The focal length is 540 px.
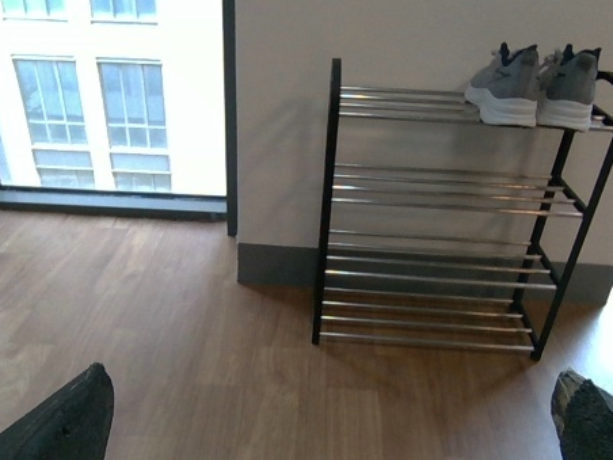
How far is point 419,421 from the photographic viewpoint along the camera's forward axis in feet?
2.965

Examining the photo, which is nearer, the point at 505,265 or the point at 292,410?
the point at 292,410

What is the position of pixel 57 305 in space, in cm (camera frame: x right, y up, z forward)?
(-55.8, -17.0, 117.6)

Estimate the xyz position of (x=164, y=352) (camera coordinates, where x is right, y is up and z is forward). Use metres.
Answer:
(-0.281, -0.242, 1.046)

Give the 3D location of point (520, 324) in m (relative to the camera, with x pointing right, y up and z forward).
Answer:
(0.453, -0.203, 1.159)

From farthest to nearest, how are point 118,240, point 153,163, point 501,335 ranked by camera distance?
point 153,163, point 118,240, point 501,335

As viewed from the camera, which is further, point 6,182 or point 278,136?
point 6,182

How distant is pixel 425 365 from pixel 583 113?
0.508 metres

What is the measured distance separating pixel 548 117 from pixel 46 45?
143.9cm

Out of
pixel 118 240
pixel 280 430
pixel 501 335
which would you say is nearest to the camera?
pixel 280 430

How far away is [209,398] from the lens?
93.5 centimetres

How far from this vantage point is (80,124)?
5.687ft

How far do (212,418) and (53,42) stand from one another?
1.304 metres

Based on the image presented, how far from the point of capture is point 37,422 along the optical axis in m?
0.076

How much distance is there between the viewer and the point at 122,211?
1621 mm

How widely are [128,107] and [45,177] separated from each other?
15.26 inches

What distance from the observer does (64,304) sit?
1.181 m

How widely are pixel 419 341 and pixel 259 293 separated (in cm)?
38.0

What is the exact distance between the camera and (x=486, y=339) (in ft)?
3.638

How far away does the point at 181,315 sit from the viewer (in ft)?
3.794

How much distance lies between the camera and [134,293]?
1227mm

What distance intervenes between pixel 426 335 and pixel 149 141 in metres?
1.112

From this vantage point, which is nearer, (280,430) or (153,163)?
(280,430)
